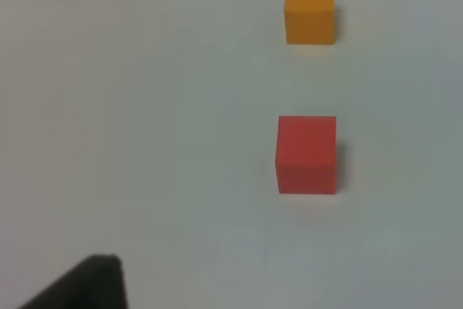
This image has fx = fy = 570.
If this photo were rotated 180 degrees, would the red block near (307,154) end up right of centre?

no

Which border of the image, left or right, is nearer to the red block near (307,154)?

right

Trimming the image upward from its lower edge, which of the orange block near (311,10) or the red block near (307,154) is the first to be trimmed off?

the red block

